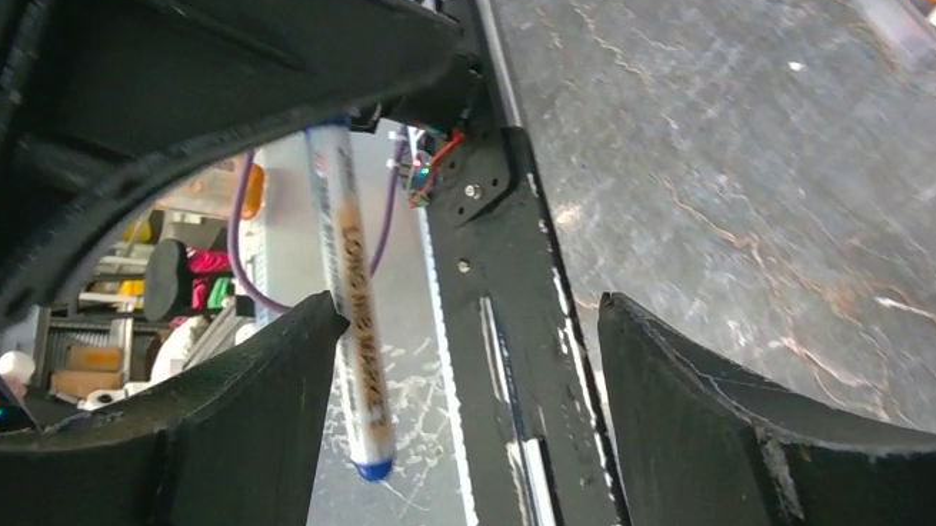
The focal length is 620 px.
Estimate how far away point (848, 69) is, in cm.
25.7
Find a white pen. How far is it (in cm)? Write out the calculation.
Pixel: (327, 139)
Opposite edges: (325, 124), (377, 480)
Size in pixels = √((377 − 325)² + (480 − 124)²) = 360 px
Actual size ≈ 8.6 cm
Distance from the camera = focal length × actual size ÷ size in pixels = 620 × 8.6 ÷ 360 = 14.8 cm
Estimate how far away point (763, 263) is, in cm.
27.4
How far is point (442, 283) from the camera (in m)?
0.462
